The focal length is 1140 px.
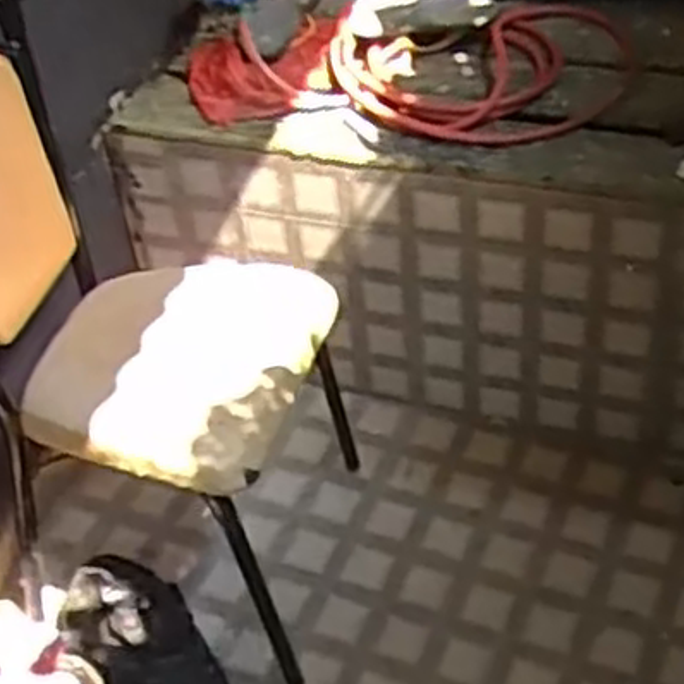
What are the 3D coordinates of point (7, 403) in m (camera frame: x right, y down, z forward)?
(-0.433, 0.079, 1.481)

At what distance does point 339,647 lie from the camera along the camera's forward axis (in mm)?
1790

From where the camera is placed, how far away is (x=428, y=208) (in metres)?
1.819

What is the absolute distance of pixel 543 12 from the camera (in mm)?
2008

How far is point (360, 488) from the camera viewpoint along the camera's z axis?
2.010 metres

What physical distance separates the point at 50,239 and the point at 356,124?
565 mm

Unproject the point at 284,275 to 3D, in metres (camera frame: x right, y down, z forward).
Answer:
(-0.082, -0.094, 1.619)

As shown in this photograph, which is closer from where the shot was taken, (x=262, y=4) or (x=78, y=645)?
(x=78, y=645)

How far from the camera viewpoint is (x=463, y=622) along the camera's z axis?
180.5 centimetres

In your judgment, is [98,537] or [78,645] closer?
[78,645]

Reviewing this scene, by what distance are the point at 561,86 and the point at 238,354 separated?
76.5 centimetres

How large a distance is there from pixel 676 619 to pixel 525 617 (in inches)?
9.15

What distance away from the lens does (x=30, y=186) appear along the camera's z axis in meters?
1.495

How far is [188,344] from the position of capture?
1524 mm

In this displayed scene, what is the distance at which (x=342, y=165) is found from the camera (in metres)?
1.819

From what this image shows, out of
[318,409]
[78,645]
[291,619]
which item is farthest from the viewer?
[318,409]

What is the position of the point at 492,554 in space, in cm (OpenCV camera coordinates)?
(24.6, 34.7, 188.6)

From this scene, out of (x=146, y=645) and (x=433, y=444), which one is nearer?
(x=146, y=645)

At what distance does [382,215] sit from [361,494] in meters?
0.493

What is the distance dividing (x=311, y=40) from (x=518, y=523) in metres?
0.912

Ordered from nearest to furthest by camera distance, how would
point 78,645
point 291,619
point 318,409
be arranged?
1. point 78,645
2. point 291,619
3. point 318,409

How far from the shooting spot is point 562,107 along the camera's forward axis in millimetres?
1862

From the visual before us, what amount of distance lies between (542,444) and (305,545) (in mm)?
473
